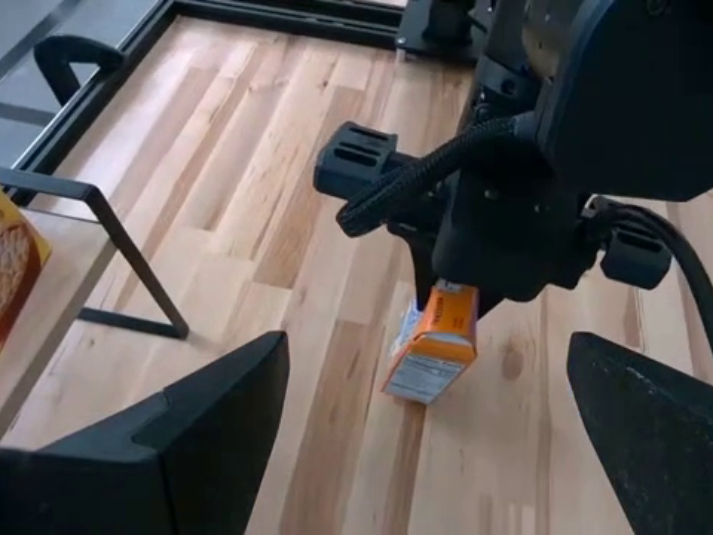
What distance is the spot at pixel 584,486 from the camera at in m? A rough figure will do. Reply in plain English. It's 0.34 m away.
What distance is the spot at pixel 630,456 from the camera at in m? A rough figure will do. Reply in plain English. It's 0.08 m away.
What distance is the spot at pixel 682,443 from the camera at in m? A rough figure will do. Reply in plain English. It's 0.07 m away.
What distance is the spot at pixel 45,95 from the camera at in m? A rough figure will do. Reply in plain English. It's 1.91 m away.
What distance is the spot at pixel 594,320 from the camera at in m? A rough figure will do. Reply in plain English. It's 0.42 m away.
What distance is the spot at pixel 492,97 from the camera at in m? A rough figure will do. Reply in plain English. It's 0.20 m away.
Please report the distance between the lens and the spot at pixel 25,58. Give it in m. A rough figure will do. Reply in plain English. Around 2.04 m.
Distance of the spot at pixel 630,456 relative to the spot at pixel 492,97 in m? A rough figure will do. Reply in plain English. It comes to 0.16 m.
